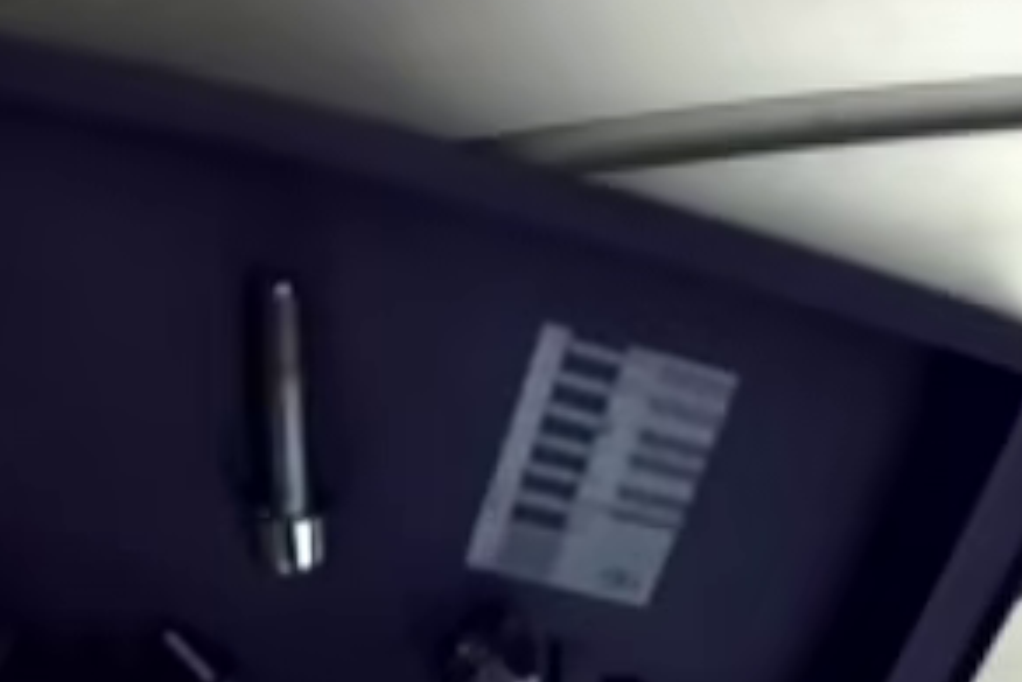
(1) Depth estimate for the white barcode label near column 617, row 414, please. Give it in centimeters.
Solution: 23.6 cm.
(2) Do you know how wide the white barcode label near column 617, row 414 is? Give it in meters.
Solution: 0.036 m.
